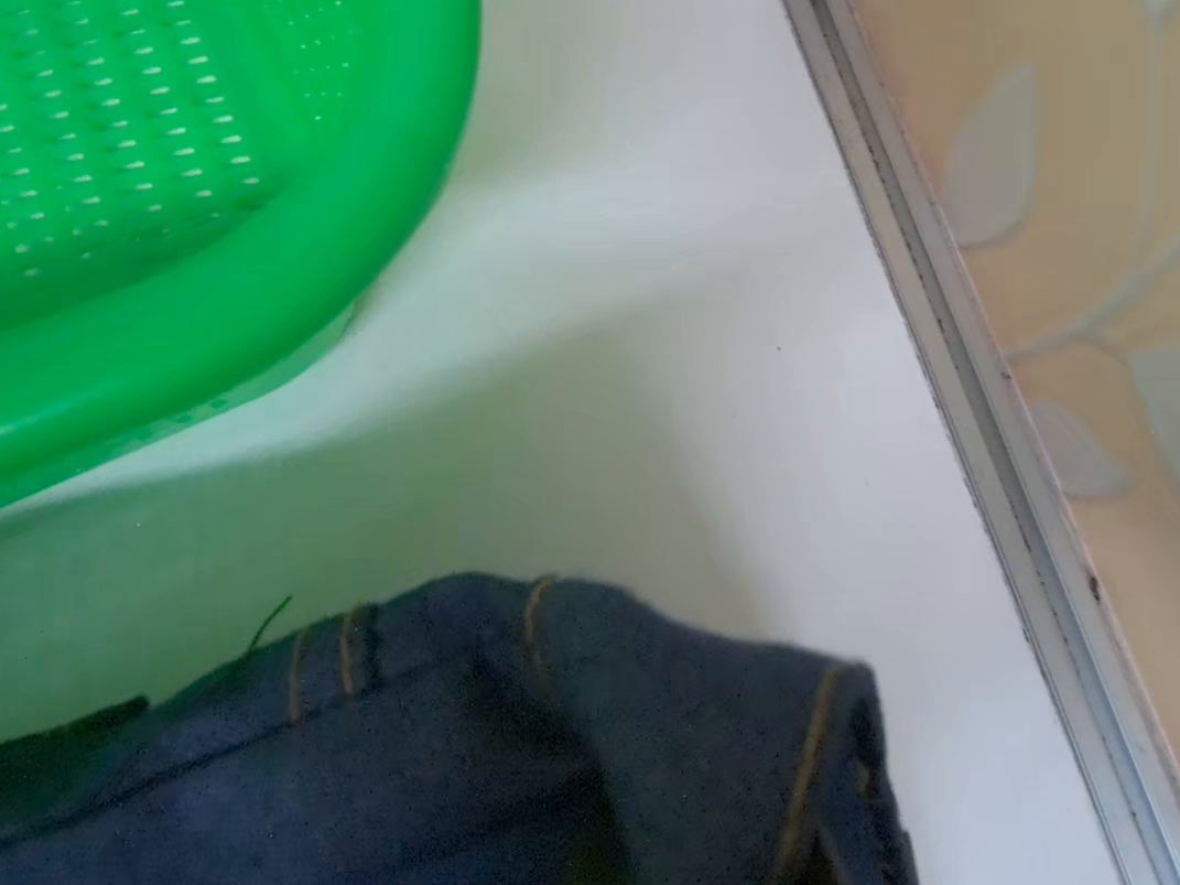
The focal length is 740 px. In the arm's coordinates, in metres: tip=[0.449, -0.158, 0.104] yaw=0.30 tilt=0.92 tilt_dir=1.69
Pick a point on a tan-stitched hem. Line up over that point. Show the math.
Tan-stitched hem: at (776, 878)
Where the gripper would land: (596, 747)
Error right in the picture ~ 0.001 m
Error up in the picture ~ -0.006 m
Picture right, in the arm's axes = (cos(yaw), sin(yaw)) = (cos(0.30), sin(0.30)) = (0.955, 0.296)
Picture up, in the arm's axes = (-sin(yaw), cos(yaw)) = (-0.296, 0.955)
Move = error right * picture right + error up * picture up = 0.001 * (0.955, 0.296) + (-0.006) * (-0.296, 0.955) = (0.003, -0.005) m
New position = tip + move = (0.449, -0.158) + (0.003, -0.005) = (0.452, -0.163) m
Length of the move = sqrt(0.003**2 + (-0.005)**2) = 0.006 m
Lined up already (within 0.02 m)? 0.006 < 0.02, so yes
